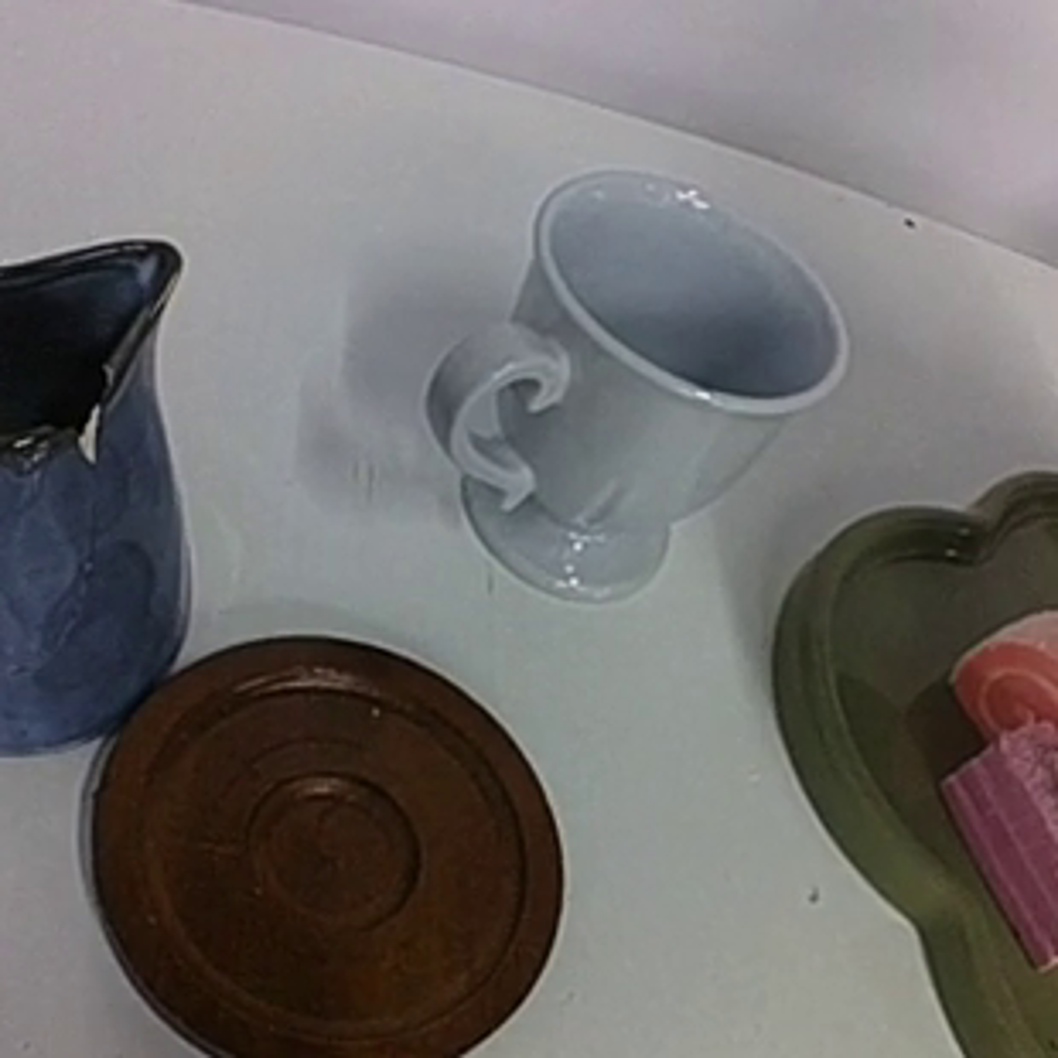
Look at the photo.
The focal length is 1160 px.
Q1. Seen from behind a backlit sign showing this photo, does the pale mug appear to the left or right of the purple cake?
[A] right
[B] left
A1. A

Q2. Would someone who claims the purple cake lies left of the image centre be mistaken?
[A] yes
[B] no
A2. A

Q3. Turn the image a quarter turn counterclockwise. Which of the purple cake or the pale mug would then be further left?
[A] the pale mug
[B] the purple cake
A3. A

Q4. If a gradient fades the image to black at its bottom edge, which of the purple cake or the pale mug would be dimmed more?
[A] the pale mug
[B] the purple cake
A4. B

